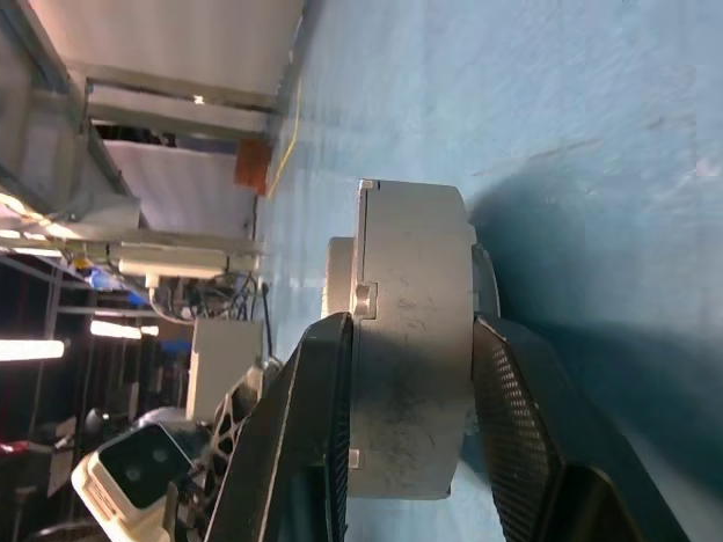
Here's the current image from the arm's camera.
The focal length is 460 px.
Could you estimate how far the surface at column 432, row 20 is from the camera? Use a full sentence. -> Measured from the camera, the surface at column 432, row 20 is 21.7 centimeters away.
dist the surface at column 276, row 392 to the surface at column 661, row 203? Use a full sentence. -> In the real scene, the surface at column 276, row 392 and the surface at column 661, row 203 are separated by 8.3 centimeters, point to point.
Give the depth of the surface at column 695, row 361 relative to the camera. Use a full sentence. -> The surface at column 695, row 361 lies at roughly 8.1 centimeters from the camera.
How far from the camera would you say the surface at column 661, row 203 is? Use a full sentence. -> The surface at column 661, row 203 sits 9.2 centimeters from the camera.
